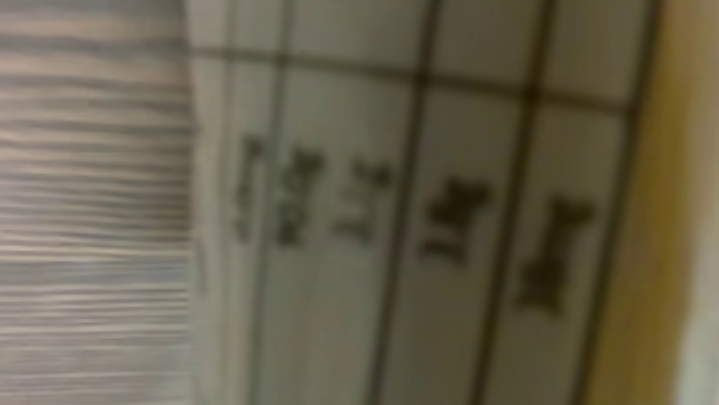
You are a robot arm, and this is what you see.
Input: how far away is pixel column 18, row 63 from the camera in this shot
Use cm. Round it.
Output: 16 cm
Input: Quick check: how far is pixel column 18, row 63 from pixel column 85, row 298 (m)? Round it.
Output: 0.08 m
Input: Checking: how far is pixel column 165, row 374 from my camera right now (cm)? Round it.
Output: 22 cm
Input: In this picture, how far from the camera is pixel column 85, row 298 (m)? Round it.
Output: 0.20 m
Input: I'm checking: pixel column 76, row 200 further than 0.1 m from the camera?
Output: yes
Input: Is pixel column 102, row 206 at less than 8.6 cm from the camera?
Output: no
